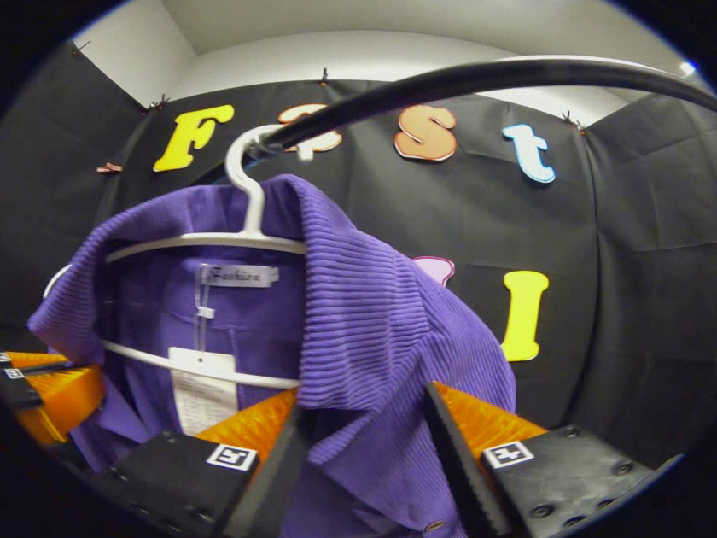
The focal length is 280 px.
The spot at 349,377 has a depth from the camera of 11.7 cm.
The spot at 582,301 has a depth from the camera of 64.9 cm.
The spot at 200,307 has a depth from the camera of 16.1 cm.
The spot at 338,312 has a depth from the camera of 11.8 cm.
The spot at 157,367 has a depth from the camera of 15.1 cm.
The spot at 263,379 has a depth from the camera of 15.4 cm.
